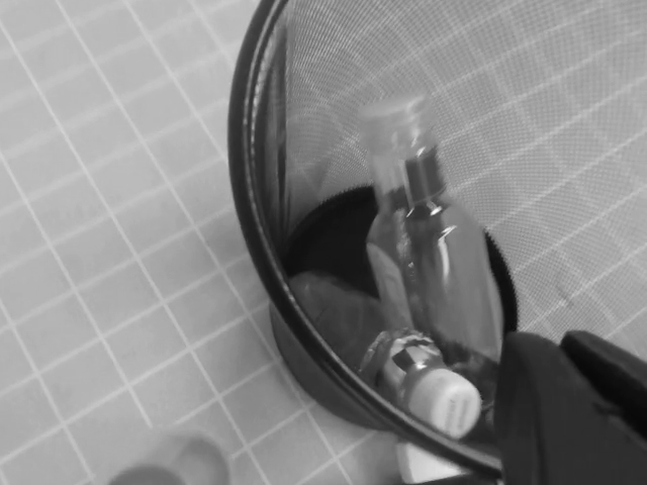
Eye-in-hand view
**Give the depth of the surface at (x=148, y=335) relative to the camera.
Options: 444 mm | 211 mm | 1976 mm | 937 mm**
444 mm

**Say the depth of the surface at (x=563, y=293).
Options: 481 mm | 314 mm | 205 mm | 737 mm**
481 mm

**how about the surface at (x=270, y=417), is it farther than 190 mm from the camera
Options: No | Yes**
Yes

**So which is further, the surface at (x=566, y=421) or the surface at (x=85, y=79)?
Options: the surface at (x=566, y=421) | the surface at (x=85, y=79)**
the surface at (x=85, y=79)

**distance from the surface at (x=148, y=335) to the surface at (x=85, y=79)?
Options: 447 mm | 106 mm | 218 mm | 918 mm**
218 mm

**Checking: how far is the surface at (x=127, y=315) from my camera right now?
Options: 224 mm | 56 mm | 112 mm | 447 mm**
447 mm

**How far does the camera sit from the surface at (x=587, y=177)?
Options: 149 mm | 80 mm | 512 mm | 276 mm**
512 mm

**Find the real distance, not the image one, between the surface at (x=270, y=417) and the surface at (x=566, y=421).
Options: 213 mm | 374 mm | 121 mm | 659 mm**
374 mm

